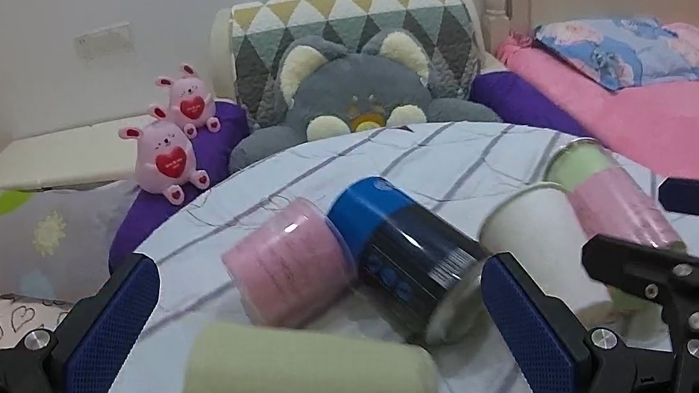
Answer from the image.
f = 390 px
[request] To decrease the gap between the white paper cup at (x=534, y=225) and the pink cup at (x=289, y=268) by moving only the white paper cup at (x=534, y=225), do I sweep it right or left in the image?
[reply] Left.
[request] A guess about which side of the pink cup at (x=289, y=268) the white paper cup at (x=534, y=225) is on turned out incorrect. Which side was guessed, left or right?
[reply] Left.
